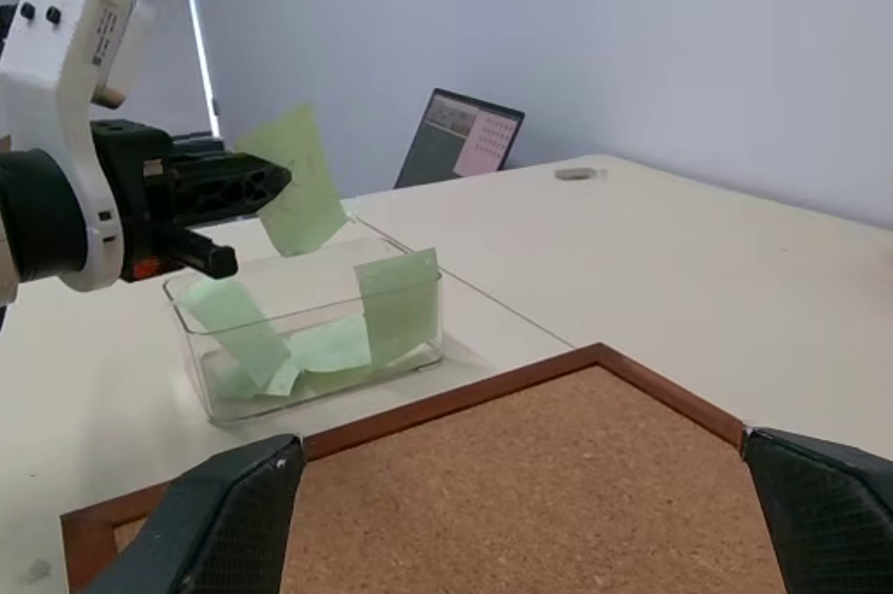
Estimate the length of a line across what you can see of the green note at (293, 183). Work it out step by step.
True size ≈ 6.6 cm
Endpoints: (272, 123), (315, 247)
Size in pixels = √((315 - 272)² + (247 - 123)²) = 131 px
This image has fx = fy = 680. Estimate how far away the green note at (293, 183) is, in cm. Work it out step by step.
Distance = focal length × true size / size in pixels = 680 × 6.6 / 131 = 34.3 cm
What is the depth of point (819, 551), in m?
0.081
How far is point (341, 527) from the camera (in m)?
0.271
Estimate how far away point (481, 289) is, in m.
0.512
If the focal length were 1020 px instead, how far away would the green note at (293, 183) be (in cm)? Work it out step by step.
Distance = focal length × true size / size in pixels = 1020 × 6.6 / 131 = 51.4 cm
